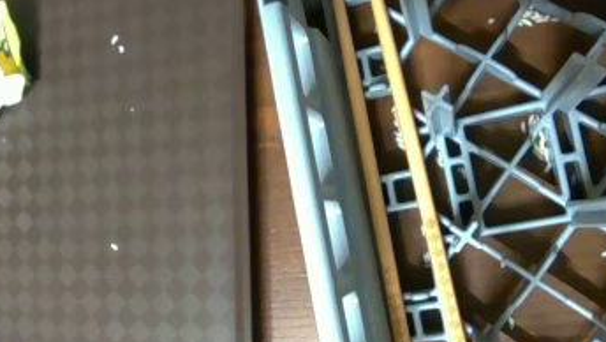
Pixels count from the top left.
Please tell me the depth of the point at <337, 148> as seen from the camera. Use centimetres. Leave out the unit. 26.9
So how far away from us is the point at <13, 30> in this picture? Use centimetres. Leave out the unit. 37.0
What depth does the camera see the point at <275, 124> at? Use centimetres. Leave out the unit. 33.2
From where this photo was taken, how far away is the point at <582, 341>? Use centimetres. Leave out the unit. 28.0
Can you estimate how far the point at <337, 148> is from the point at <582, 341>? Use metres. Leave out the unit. 0.149
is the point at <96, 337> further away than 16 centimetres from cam Yes
